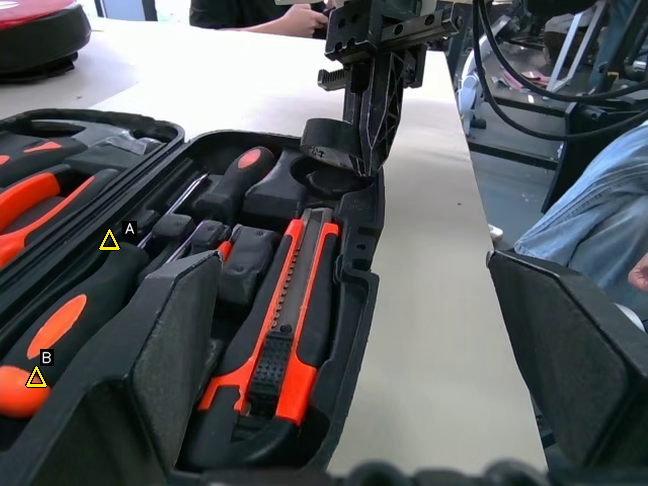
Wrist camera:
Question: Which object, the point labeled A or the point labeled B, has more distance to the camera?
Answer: point labeled A

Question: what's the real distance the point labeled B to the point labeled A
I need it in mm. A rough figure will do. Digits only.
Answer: 78

